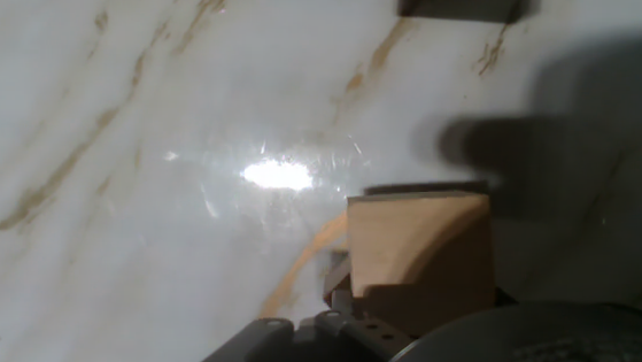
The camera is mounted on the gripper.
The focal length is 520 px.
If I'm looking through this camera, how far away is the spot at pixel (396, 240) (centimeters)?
~19.3 centimeters.

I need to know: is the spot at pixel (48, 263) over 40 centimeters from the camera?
Nope.

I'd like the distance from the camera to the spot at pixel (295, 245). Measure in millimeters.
~281 millimeters.

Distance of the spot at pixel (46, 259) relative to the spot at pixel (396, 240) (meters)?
~0.205 meters.

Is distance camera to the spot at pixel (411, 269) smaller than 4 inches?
Nope.

